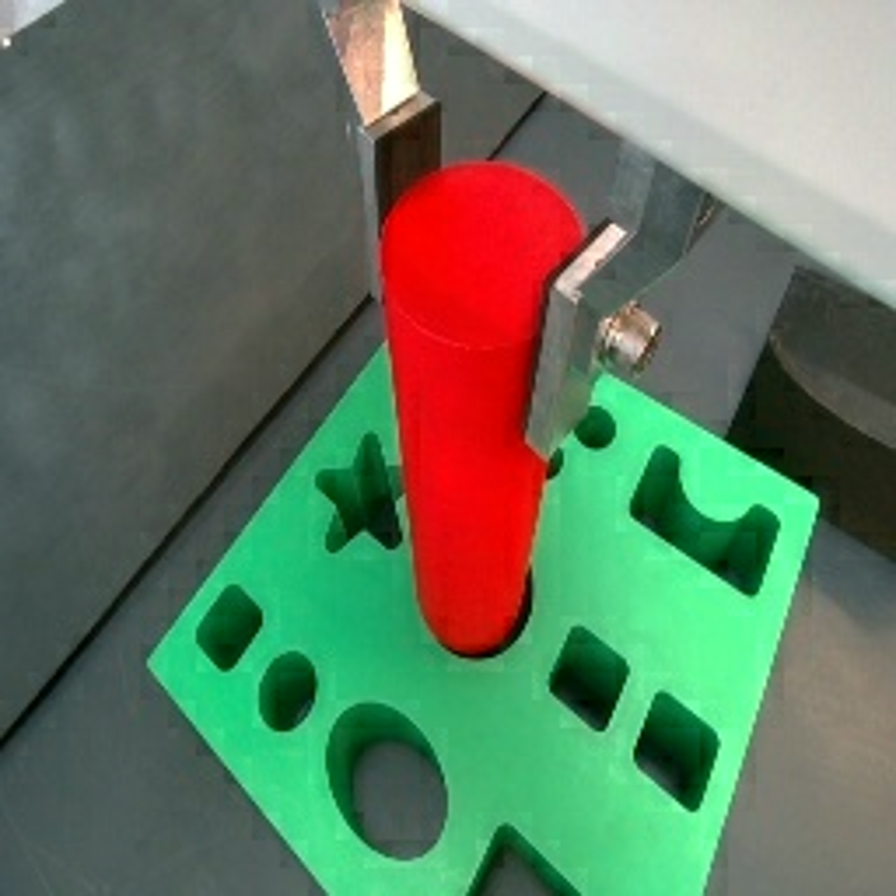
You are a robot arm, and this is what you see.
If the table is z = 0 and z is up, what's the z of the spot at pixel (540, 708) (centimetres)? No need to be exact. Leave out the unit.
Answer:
5
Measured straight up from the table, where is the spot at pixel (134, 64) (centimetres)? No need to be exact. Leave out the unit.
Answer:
14
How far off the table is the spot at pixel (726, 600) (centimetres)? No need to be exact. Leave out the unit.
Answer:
5
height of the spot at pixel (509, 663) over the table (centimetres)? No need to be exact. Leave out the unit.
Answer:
5
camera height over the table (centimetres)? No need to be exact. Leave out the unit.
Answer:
29
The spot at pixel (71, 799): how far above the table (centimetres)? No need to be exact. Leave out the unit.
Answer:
0
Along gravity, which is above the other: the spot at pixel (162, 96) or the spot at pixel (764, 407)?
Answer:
spot at pixel (162, 96)
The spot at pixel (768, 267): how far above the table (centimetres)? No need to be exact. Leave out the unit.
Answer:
0
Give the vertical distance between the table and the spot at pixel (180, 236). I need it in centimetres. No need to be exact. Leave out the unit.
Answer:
8
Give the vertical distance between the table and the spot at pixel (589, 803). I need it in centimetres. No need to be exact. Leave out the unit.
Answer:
5
